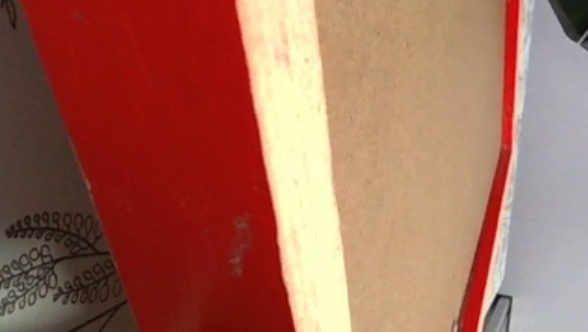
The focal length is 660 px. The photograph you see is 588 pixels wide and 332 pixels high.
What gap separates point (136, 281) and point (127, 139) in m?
0.02

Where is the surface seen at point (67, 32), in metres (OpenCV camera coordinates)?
(-0.022, -0.013, 0.062)

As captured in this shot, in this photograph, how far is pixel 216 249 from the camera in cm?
6.7

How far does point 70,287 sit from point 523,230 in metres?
0.66

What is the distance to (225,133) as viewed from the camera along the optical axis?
0.198ft

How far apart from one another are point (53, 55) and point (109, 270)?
4.3cm

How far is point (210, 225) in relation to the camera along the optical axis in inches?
2.60

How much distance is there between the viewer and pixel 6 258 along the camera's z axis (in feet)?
0.26

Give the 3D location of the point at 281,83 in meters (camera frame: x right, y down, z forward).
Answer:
(-0.001, -0.008, 0.062)

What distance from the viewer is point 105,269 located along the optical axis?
96mm

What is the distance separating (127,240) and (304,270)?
2.0cm

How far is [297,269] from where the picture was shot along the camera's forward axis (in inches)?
2.67

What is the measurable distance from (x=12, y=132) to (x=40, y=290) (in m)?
0.02

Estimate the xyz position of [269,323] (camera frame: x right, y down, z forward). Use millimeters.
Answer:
(-3, 17, 69)

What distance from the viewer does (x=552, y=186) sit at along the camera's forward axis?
0.67m

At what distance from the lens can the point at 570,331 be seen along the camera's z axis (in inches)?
27.21

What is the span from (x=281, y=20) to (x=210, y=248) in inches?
0.95

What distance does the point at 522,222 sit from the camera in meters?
0.69
